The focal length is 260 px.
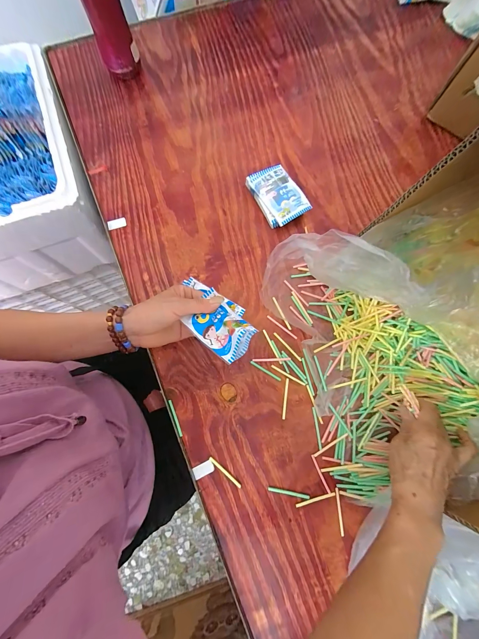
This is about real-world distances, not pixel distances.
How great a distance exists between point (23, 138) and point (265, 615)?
0.980 m

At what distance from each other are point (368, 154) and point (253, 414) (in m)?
0.540

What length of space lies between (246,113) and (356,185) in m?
0.260

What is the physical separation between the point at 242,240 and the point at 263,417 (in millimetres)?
303

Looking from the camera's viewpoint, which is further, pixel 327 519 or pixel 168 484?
pixel 168 484

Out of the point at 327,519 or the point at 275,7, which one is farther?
the point at 275,7

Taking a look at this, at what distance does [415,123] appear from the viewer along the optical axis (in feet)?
1.723

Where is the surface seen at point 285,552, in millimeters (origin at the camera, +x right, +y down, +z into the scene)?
(65, 334, 366)

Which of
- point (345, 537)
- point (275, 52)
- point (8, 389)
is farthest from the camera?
point (275, 52)

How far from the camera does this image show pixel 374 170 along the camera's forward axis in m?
0.501

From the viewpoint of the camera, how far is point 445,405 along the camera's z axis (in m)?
0.383

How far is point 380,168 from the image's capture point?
1.652 ft

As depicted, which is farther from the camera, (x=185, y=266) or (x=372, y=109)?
(x=372, y=109)

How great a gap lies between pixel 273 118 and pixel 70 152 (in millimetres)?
389

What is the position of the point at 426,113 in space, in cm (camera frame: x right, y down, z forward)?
(37.7, -41.5, 51.4)

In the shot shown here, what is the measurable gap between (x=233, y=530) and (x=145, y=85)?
2.712ft

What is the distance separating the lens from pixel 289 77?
0.551 metres

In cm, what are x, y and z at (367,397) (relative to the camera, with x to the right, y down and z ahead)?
(20.4, 12.4, 40.8)

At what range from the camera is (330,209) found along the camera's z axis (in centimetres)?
46.9

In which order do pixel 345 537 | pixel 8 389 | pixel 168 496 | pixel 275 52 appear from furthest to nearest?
pixel 275 52, pixel 168 496, pixel 345 537, pixel 8 389

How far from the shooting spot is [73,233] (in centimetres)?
50.4

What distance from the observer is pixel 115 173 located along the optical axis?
479mm

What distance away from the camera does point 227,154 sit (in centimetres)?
48.9
